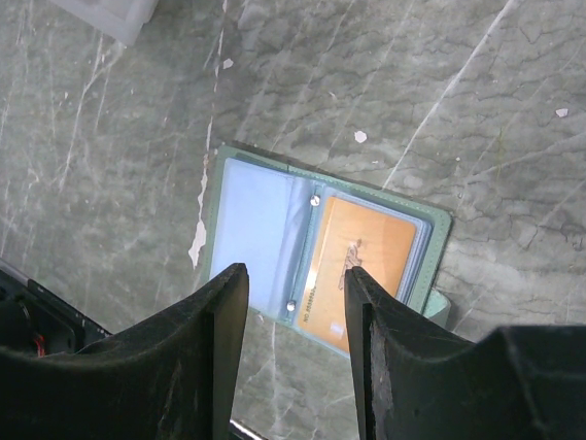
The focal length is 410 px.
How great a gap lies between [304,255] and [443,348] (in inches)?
7.15

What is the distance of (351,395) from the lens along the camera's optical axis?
24.9 centimetres

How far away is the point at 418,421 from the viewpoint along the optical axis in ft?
0.198

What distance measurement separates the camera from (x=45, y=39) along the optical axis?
0.401 m

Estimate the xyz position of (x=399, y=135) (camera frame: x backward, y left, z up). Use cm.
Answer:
(-21.6, -5.7, 4.5)

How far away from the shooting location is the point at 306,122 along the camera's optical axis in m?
0.247

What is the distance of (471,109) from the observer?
19.4 centimetres

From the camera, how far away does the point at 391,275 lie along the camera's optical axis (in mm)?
217

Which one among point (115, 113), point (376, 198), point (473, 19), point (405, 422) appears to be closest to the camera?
point (405, 422)

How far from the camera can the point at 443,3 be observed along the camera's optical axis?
19.6 cm

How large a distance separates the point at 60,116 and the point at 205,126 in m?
0.198

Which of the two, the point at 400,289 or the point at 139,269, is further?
the point at 139,269

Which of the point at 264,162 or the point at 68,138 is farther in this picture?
the point at 68,138

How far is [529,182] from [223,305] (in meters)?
0.150

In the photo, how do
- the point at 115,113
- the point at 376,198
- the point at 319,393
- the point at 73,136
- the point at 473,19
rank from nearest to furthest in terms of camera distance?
the point at 473,19 < the point at 376,198 < the point at 319,393 < the point at 115,113 < the point at 73,136

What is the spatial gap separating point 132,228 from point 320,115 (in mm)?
205

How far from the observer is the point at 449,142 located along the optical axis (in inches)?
7.93

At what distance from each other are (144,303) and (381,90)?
0.267 meters

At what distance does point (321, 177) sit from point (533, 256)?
0.395ft

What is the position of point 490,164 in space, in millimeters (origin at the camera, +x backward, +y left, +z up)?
(-192, -96, 27)

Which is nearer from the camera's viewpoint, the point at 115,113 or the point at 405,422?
the point at 405,422

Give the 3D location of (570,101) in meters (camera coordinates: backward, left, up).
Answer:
(-0.171, -0.122, 0.052)

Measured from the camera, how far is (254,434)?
0.981 feet
